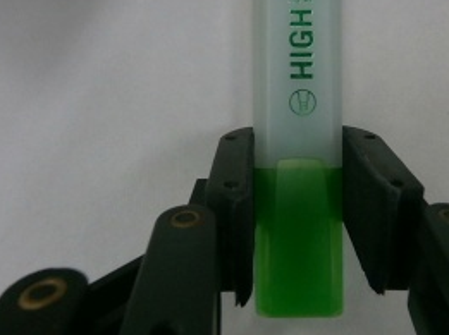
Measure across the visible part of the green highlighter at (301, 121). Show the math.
Real size ~ 2.0 cm
Opposite edges: (256, 122), (340, 121)
Apparent size = sqrt((340 - 256)**2 + (122 - 121)**2) = 84 px
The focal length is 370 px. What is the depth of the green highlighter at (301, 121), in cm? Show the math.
Distance from the camera = focal length * real size / apparent size = 370 * 2.0 / 84 = 8.8 cm
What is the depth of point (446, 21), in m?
0.117
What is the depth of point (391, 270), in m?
0.073
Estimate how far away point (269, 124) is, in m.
0.086
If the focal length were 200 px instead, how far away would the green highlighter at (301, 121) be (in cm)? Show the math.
Distance from the camera = focal length * real size / apparent size = 200 * 2.0 / 84 = 4.8 cm
